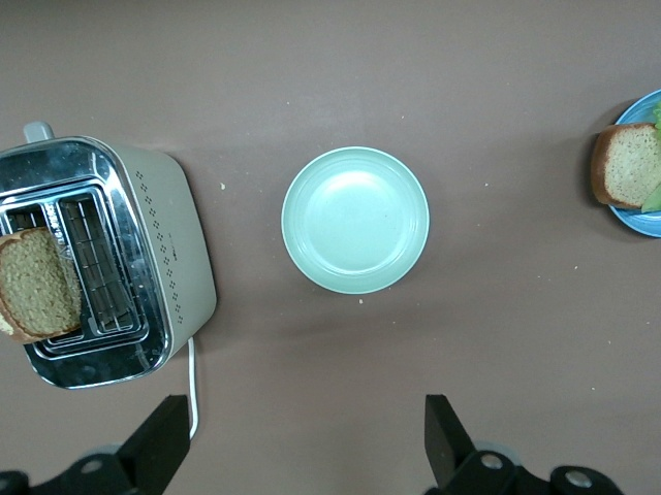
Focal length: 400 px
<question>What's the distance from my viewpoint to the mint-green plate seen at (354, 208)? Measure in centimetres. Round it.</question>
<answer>55 centimetres</answer>
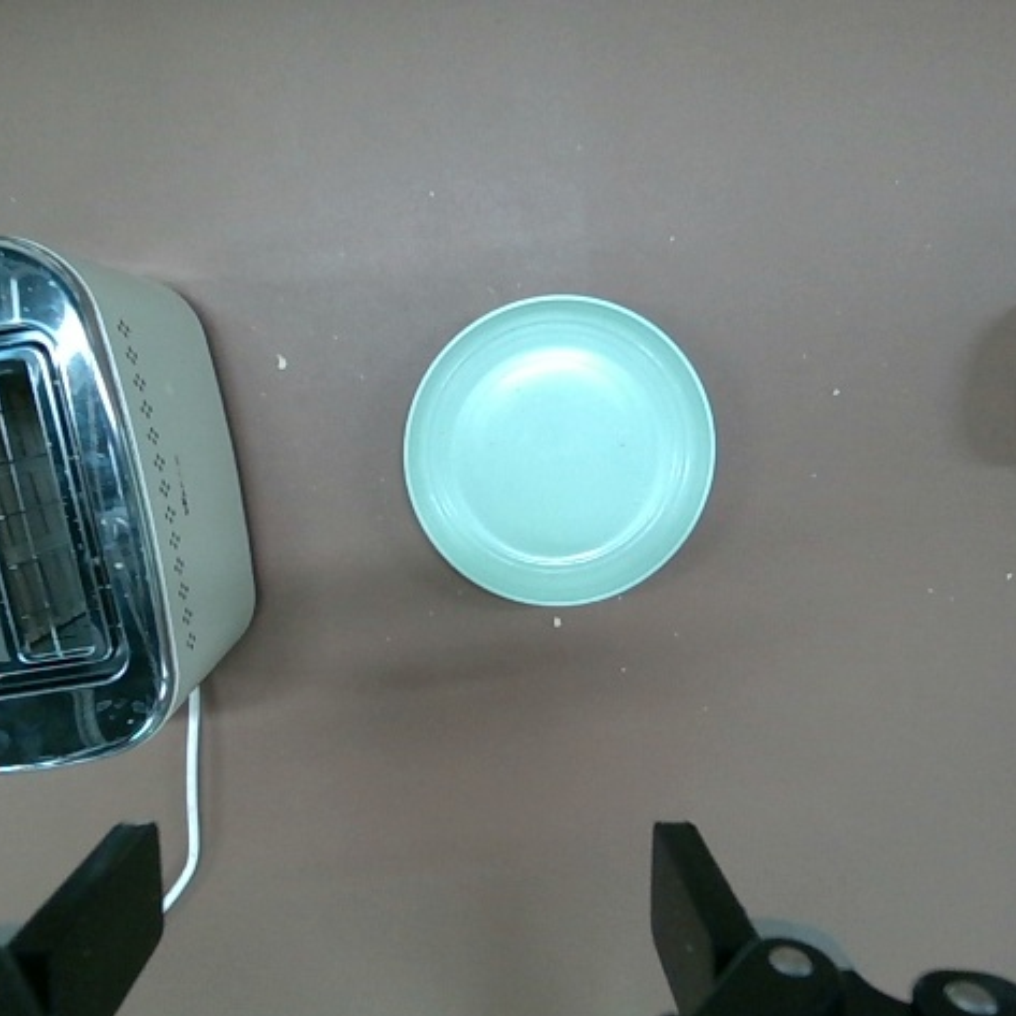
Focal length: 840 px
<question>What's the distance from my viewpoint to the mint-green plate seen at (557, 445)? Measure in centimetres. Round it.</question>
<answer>55 centimetres</answer>
